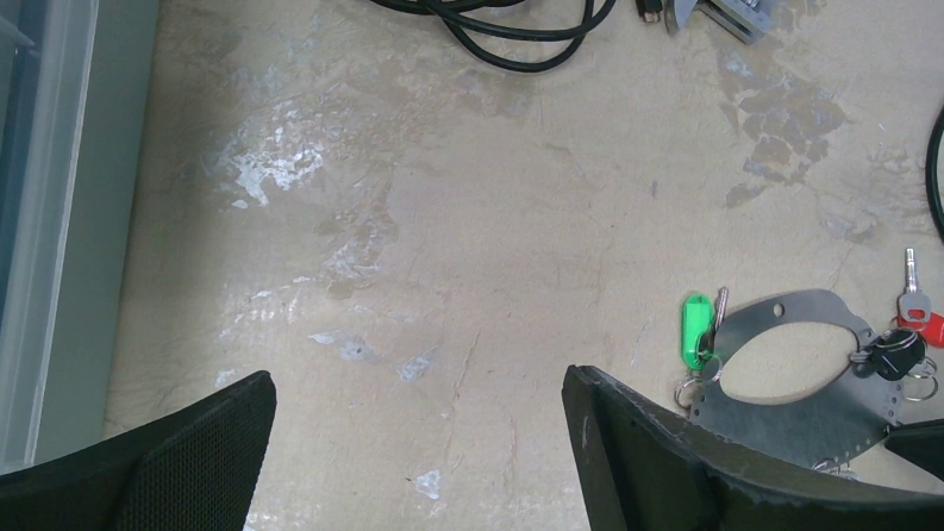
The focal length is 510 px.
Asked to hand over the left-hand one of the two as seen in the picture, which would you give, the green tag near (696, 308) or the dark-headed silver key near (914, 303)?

the green tag

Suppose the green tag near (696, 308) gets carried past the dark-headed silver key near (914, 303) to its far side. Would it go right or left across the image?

right

